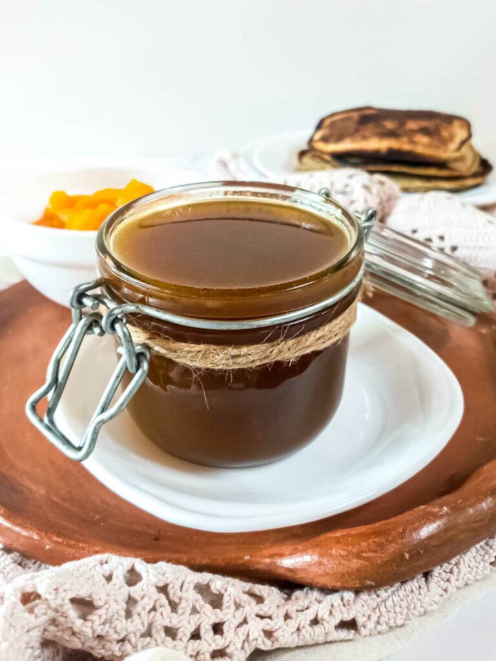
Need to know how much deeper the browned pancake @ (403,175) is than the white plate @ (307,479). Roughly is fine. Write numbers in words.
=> two hundred seventy-three millimetres
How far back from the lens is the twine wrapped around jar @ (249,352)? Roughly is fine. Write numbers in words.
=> three hundred fourteen millimetres
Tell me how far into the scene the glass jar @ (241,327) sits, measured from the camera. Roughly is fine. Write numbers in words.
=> three hundred eight millimetres
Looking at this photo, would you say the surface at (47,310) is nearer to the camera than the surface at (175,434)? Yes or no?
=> no
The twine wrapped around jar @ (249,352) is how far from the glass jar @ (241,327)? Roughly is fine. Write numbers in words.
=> ten millimetres
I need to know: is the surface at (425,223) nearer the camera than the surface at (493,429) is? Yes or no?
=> no
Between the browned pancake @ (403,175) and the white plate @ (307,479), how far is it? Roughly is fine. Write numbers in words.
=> three hundred twenty-two millimetres
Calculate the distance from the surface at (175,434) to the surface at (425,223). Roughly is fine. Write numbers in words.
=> two hundred three millimetres
